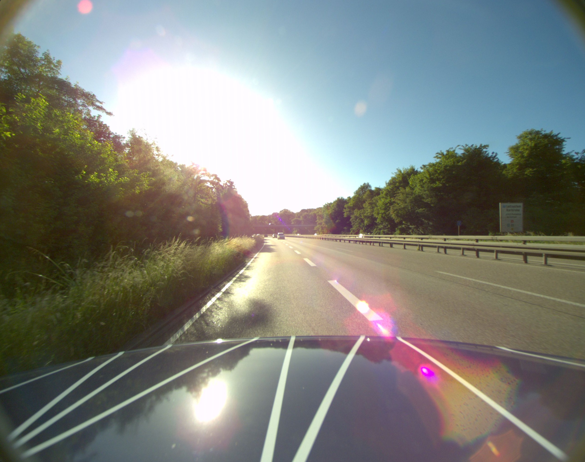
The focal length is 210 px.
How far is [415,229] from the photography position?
37694mm

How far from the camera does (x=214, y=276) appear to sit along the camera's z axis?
23.8ft

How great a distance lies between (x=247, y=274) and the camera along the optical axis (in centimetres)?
870

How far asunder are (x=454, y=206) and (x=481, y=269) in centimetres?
2664

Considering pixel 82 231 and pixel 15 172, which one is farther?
pixel 82 231

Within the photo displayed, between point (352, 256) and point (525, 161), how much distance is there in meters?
35.5

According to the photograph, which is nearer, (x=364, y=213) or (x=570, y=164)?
(x=570, y=164)

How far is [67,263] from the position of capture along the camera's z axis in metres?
6.45

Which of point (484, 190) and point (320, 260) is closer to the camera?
point (320, 260)

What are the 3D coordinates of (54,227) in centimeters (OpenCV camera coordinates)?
(-725, -17, 622)

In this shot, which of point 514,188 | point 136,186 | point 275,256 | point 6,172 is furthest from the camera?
point 514,188

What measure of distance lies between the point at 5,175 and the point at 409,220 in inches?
1742

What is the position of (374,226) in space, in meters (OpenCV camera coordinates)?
(21.83, -1.72, 55.28)

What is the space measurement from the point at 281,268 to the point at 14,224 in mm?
8241

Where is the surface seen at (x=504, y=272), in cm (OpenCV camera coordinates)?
(744, 140, 726)

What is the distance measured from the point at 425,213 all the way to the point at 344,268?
31232 millimetres

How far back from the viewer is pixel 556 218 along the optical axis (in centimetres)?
2239

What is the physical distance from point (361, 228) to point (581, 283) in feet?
181

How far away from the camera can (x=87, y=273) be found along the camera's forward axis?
250 inches

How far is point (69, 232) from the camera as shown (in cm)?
657

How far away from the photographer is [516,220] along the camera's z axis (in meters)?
22.1

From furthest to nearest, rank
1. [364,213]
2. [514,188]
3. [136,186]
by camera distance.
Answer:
[364,213] → [514,188] → [136,186]

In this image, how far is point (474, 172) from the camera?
96.6 ft
